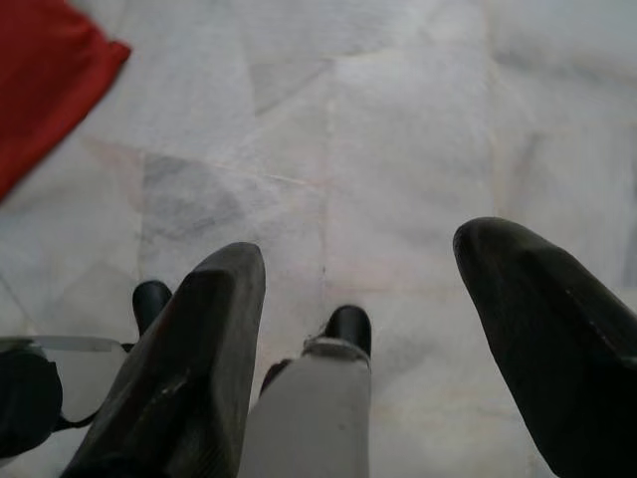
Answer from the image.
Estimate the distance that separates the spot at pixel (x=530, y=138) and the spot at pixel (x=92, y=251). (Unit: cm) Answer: 74.6
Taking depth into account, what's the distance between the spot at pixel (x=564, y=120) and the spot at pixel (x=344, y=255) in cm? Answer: 40.0
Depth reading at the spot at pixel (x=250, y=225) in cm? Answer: 67.2
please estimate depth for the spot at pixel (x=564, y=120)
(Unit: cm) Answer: 62.4
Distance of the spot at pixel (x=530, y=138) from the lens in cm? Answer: 62.8
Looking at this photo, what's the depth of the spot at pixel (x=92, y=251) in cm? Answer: 69.9
